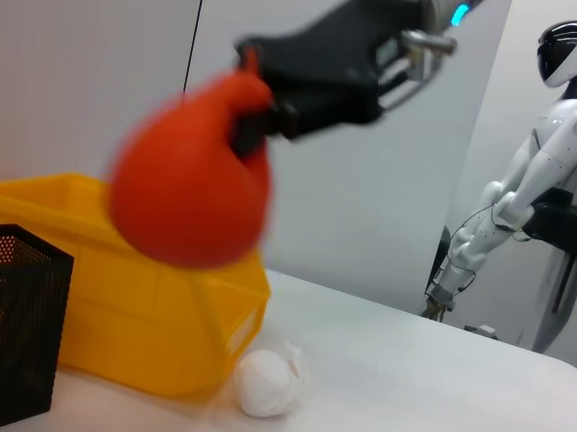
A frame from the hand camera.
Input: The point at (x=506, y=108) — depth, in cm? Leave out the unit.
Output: 230.1
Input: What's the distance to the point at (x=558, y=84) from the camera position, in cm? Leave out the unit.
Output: 191.2
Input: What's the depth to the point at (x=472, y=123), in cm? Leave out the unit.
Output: 78.6
